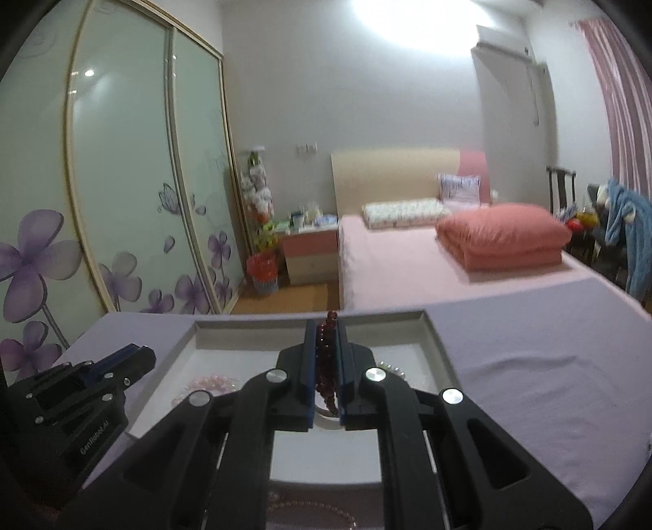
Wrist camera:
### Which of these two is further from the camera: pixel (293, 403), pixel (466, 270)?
Pixel (466, 270).

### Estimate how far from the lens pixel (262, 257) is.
2.04 m.

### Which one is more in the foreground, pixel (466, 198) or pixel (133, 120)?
Pixel (133, 120).

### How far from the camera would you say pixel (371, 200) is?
2.04 m.

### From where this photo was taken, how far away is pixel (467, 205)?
1.77 m.

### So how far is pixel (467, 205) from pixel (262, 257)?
1.75 m.

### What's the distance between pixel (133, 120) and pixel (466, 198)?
2.40 m.

